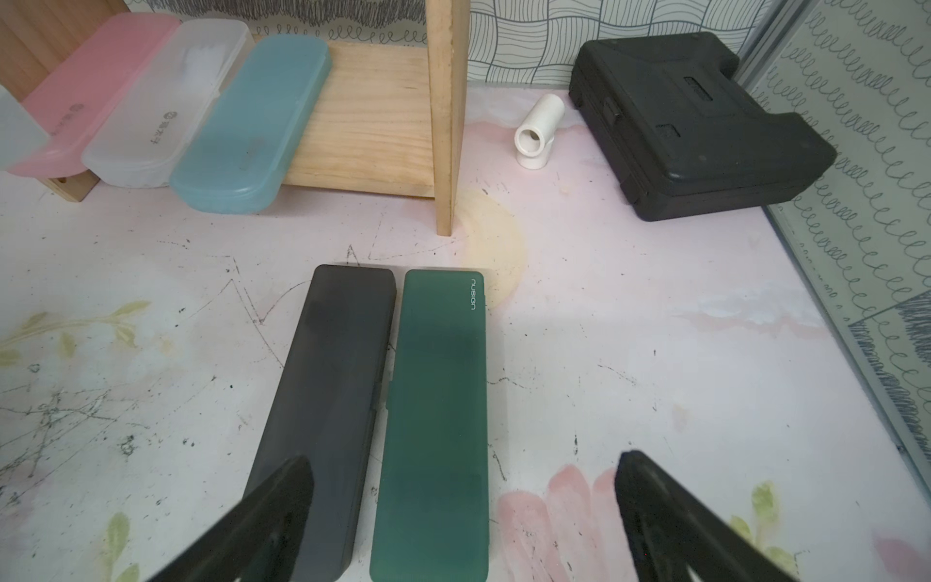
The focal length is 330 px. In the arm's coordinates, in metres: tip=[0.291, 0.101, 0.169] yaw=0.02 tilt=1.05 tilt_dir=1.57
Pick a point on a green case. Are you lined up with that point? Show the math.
Green case: at (431, 518)
Spot straight below the gripper: (455, 495)
Offset right in the image ~ -0.014 m
Offset up in the image ~ -0.011 m
Image right, in the arm's axes = (cos(yaw), sin(yaw)) = (cos(0.02), sin(0.02)) = (1.000, 0.020)
Image up, in the arm's axes = (-sin(yaw), cos(yaw)) = (-0.020, 1.000)
Move = offset right * image right + offset up * image up = -0.014 * (1.000, 0.020) + (-0.011) * (-0.020, 1.000) = (-0.014, -0.011) m
Target = tip + move = (0.291, 0.101) + (-0.014, -0.011) = (0.277, 0.090) m
Length of the move = sqrt((-0.014)**2 + (-0.011)**2) = 0.018 m
Lined up (within 0.02 m)? 0.018 < 0.02, so yes
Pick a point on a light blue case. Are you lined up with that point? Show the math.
Light blue case: at (231, 170)
Spot straight below the gripper: (455, 495)
Offset right in the image ~ -0.175 m
Offset up in the image ~ 0.194 m
Image right, in the arm's axes = (cos(yaw), sin(yaw)) = (cos(0.02), sin(0.02)) = (1.000, 0.020)
Image up, in the arm's axes = (-sin(yaw), cos(yaw)) = (-0.020, 1.000)
Move = offset right * image right + offset up * image up = -0.175 * (1.000, 0.020) + 0.194 * (-0.020, 1.000) = (-0.179, 0.191) m
Target = tip + move = (0.291, 0.101) + (-0.179, 0.191) = (0.112, 0.292) m
Length of the move = sqrt((-0.179)**2 + 0.191**2) = 0.262 m
Lined up (within 0.02 m)? 0.262 >= 0.02, so no
